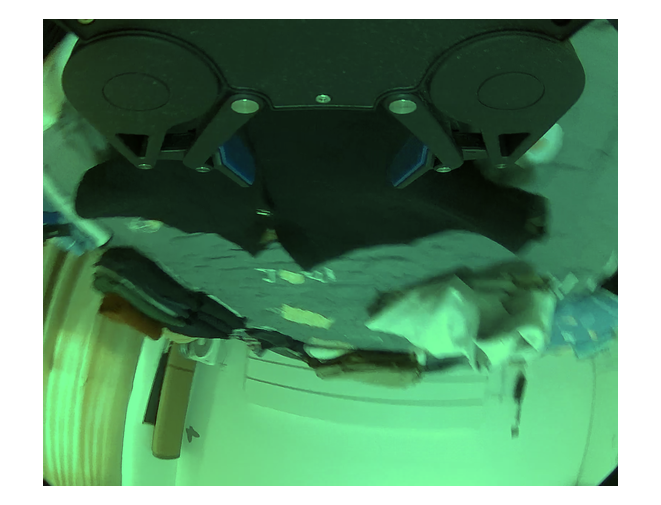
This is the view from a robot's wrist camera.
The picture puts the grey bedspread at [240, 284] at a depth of 0.736 meters.
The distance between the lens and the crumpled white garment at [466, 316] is 0.419 meters.
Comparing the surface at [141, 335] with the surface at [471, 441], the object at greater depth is the surface at [141, 335].
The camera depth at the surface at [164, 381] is 1.604 meters.
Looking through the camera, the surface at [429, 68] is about 0.047 meters away.
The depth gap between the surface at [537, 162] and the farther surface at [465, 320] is 0.209 meters.
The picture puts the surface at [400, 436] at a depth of 1.358 meters.
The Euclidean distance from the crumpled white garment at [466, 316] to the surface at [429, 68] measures 0.467 meters.
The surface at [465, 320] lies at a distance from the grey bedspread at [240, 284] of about 0.579 meters.
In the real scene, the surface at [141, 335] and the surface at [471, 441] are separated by 2.332 meters, point to point.
